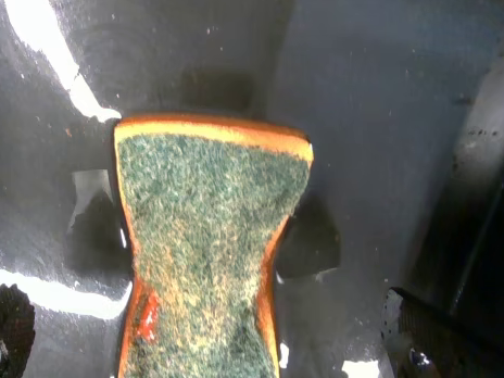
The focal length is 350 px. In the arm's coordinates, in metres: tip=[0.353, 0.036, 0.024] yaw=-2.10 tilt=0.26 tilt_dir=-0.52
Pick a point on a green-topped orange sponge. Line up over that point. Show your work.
Green-topped orange sponge: pixel (206, 248)
Going straight down, the gripper lands at: (204, 298)
Error right in the image ≈ 0.001 m
Error up in the image ≈ 0.014 m
Image right, in the arm's axes = (cos(yaw), sin(yaw)) = (cos(-2.10), sin(-2.10)) = (-0.505, -0.863)
Image up, in the arm's axes = (-sin(yaw), cos(yaw)) = (0.863, -0.505)
Move = error right × image right + error up × image up = 0.001 × (-0.505, -0.863) + 0.014 × (0.863, -0.505) = (0.012, -0.008) m
Target = tip + move = (0.353, 0.036) + (0.012, -0.008) = (0.365, 0.028) m
Length of the move = √(0.012² + (-0.008)²) = 0.014 m
Lined up to begin with (within 0.02 m)? 0.014 < 0.02, so yes
